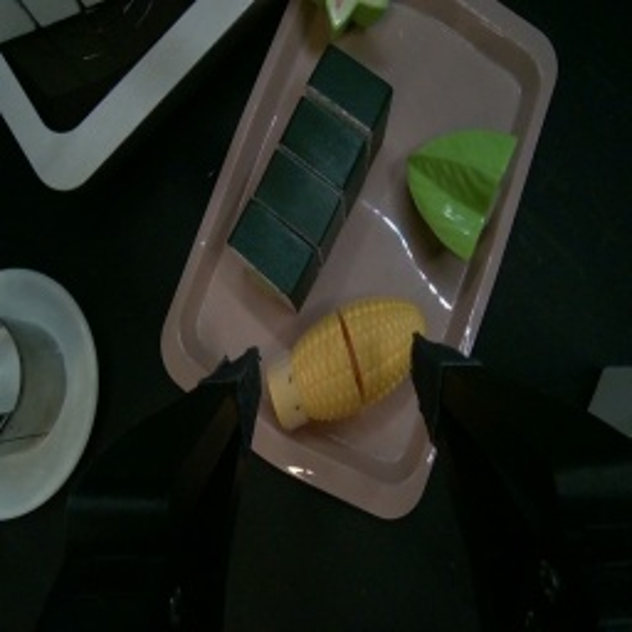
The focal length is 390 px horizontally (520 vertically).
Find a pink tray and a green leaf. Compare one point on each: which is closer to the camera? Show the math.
Pink tray: at (507, 62), depth ≈ 21.8 cm
Green leaf: at (462, 169), depth ≈ 18.2 cm
Comparison: 18.2 < 21.8
Closer to the camera: green leaf
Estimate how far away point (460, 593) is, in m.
0.193
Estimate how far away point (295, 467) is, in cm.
19.5
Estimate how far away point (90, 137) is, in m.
0.187
